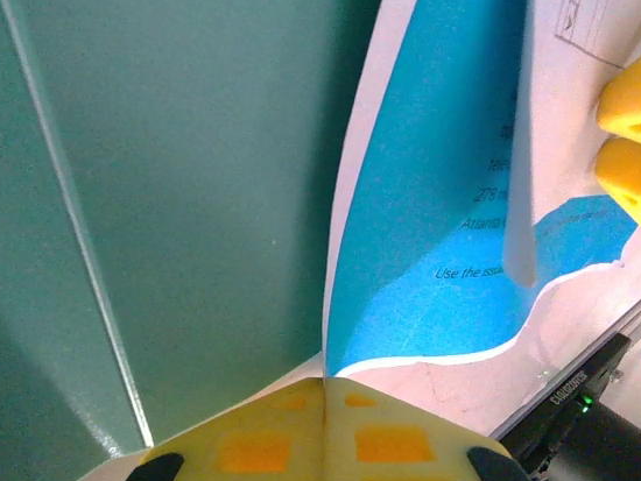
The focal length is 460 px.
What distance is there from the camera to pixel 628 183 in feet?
0.457

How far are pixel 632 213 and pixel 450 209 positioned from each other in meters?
0.088

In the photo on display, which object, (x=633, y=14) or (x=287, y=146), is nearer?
(x=287, y=146)

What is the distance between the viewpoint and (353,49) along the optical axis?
0.220 feet

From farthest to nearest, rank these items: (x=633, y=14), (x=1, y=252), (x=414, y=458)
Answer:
1. (x=633, y=14)
2. (x=414, y=458)
3. (x=1, y=252)

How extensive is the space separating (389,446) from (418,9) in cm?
6.9

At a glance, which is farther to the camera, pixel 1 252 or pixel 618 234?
pixel 618 234

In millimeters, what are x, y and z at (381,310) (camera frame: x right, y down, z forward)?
(14, 16, 103)

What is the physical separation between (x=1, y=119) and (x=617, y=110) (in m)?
0.135

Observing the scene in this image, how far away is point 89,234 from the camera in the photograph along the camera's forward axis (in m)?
0.055

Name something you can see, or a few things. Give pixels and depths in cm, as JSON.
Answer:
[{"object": "files", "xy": [434, 185], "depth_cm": 9.3}, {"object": "open folder", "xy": [177, 162], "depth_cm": 5.8}]

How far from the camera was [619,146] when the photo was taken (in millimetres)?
143

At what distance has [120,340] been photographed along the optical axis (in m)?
0.065

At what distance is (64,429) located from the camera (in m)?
0.066

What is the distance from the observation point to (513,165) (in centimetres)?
10.7

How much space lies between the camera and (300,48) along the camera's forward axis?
0.061 m

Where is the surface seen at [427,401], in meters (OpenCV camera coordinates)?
(0.036, 0.054, 0.156)
